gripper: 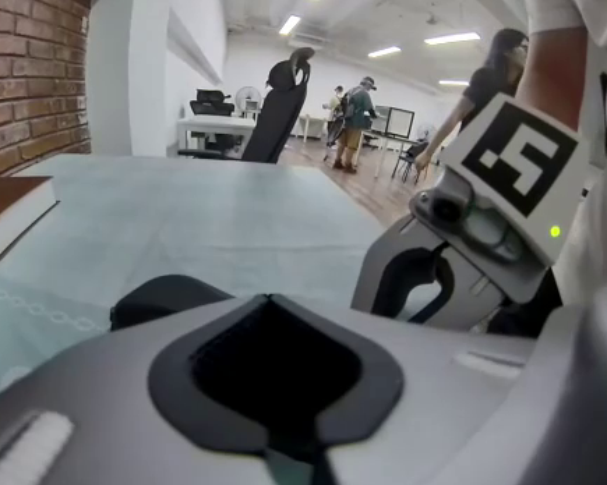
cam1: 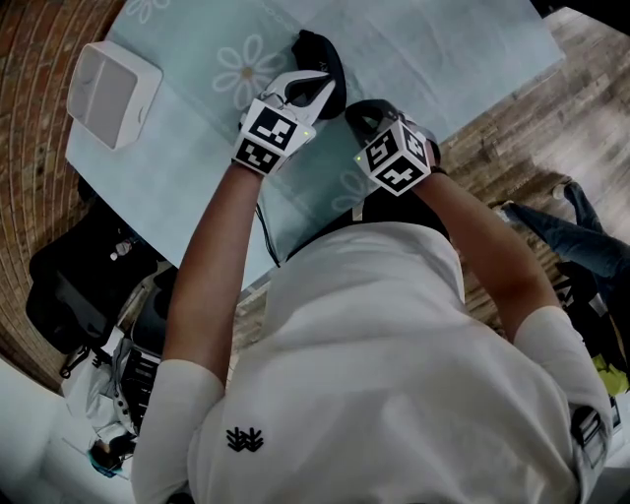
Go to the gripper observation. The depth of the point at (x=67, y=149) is 395mm.
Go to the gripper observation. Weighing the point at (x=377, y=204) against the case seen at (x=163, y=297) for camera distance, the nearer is the case seen at (x=163, y=297).
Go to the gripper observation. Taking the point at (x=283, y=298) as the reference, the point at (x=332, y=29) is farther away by 3310mm.
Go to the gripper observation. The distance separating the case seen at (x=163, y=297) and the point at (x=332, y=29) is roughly 5998mm.
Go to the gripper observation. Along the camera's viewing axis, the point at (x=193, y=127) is 1213mm out.
